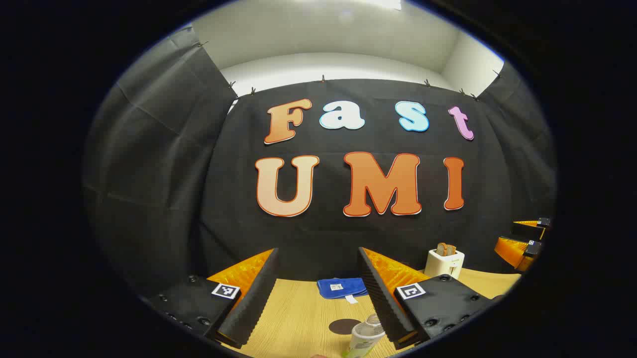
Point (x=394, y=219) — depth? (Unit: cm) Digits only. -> 60.9
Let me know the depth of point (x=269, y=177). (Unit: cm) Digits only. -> 74.8
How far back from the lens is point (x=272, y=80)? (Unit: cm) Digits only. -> 123.3
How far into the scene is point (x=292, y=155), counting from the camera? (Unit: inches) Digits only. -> 30.6
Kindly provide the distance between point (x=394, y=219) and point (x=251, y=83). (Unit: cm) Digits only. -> 182.0
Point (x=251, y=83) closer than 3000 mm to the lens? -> Yes
